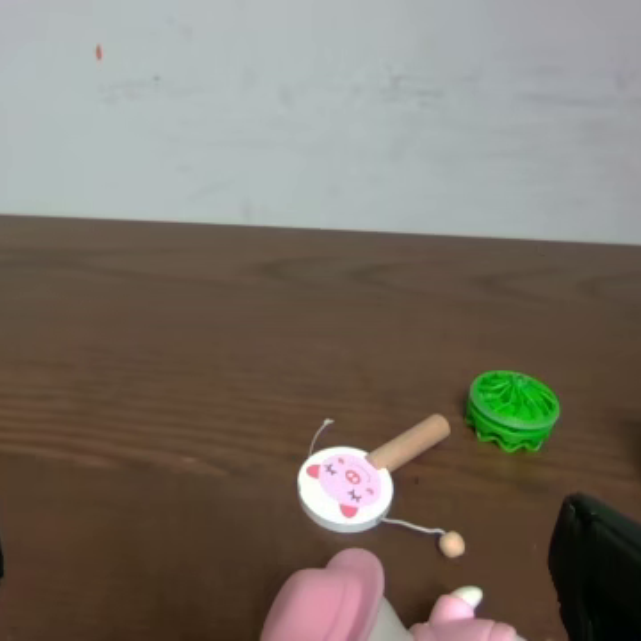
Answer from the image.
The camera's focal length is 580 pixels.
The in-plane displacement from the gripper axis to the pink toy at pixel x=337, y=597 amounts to 2.5 cm to the right and 10.6 cm down.
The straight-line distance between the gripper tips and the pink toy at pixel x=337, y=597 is 12.9 cm.
